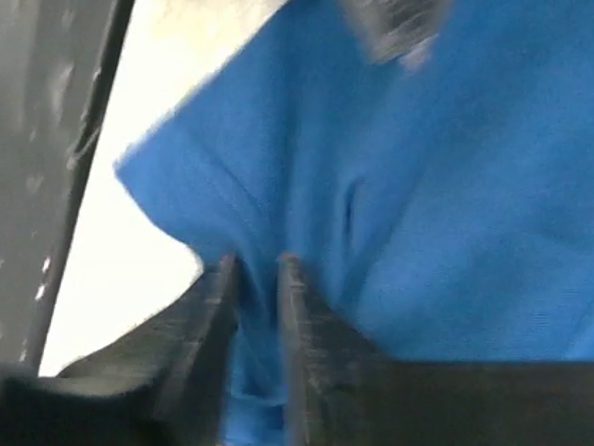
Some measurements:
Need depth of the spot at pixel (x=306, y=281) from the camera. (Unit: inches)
About 4.8 inches from the camera.

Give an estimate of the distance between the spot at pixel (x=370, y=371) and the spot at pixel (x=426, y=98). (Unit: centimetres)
My estimate is 14.6 centimetres.

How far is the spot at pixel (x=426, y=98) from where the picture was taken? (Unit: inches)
Somewhere near 6.7 inches.

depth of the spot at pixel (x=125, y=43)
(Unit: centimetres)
19.5 centimetres, roughly.

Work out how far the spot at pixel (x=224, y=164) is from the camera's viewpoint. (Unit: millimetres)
About 180 millimetres from the camera.

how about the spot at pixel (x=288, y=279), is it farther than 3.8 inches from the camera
yes

